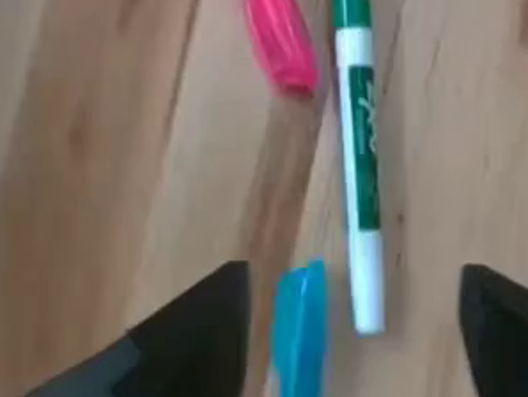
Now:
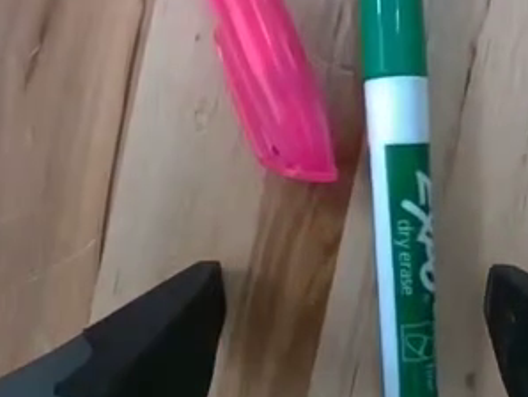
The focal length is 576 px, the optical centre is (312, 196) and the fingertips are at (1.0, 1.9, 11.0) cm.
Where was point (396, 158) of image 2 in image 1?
[354, 74]
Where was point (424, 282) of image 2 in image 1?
[371, 147]
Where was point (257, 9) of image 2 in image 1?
out of view
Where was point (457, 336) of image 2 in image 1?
[391, 190]
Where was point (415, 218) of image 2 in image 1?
[366, 109]
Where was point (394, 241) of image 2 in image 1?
[353, 122]
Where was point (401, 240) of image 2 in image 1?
[357, 121]
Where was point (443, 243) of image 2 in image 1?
[382, 135]
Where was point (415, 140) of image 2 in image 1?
[365, 64]
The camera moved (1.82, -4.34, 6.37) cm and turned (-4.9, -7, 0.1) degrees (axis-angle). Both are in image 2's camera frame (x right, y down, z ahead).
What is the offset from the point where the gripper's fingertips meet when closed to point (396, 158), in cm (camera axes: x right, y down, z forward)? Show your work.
Match in image 1: (354, 74)
Lens distortion: small
Corrected for the turn = (354, 74) rotated by (4.9, 7, -0.1) degrees = (427, 19)
Disparity in y = 19 - 158 = -139 px
Pixels from centre = 19 - 196 = -177 px
Depth = (focal length · move down - pixels from centre · move ahead) / disparity = (576 · (-4.34) - (-177) · 6.37) / (-139) = (-2499.84 - (-1127.49)) / (-139) = -1372.35 / (-139) = 9.9 cm
Right of the camera = (x - centre x) · depth / focal length = (396 - 312) · 9.9 / 576 = 1.4 cm
Down from the camera = (y - centre y) · depth / focal length = (158 - 196) · 9.9 / 576 = -0.7 cm
Offset = (right, down, depth) - fingertips = (1.4, -0.7, 9.9) - (1.0, 1.9, 11.0) = (0.4, -2.6, -1.1) cm
Would the fingertips close on that exact spot? no
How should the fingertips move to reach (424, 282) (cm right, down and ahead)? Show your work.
Match in image 1: (371, 147)
Lens distortion: small
Corrected for the turn = (371, 147) rotated by (4.9, 7, -0.1) degrees = (444, 95)
Disparity in y = 95 - 282 = -187 px
Pixels from centre = 95 - 196 = -101 px
Depth = (focal length · move down - pixels from centre · move ahead) / disparity = (576 · (-4.34) - (-101) · 6.37) / (-187) = (-2499.84 - (-643.37)) / (-187) = -1856.47 / (-187) = 9.9 cm
Right of the camera = (x - centre x) · depth / focal length = (424 - 312) · 9.9 / 576 = 1.9 cm
Down from the camera = (y - centre y) · depth / focal length = (282 - 196) · 9.9 / 576 = 1.5 cm
Offset = (right, down, depth) - fingertips = (1.9, 1.5, 9.9) - (1.0, 1.9, 11.0) = (0.9, -0.4, -1.1) cm
Would the fingertips close on that exact spot? yes
